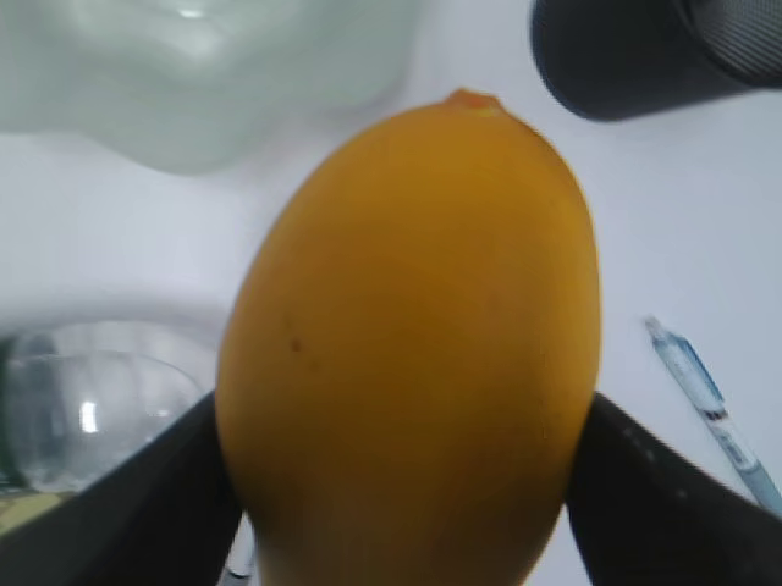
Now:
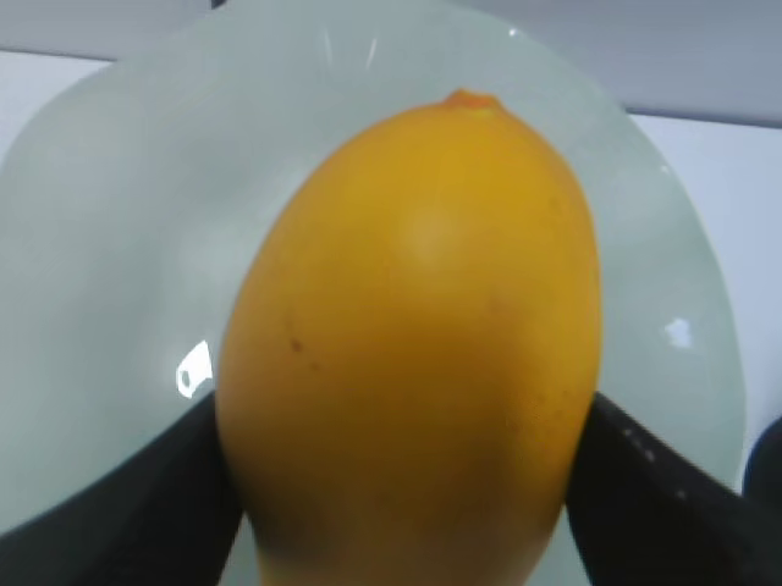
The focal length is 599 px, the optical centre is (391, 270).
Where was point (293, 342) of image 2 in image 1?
moved
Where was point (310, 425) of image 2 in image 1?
moved
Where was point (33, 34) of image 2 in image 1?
out of view
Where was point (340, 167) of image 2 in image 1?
moved
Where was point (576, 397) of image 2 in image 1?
on the gripper
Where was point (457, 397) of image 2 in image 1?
moved
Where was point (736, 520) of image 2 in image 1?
on the gripper
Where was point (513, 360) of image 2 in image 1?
moved
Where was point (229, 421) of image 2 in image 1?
on the gripper
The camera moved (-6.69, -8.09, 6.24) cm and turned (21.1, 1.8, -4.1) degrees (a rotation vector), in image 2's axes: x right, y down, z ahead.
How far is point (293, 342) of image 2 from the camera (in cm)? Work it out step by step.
Same point in image 1: it moved, so can't triangulate
Depth by eye ≈ 8.3 cm
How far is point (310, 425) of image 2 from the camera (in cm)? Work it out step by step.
Same point in image 1: it moved, so can't triangulate
Depth by eye ≈ 8.4 cm
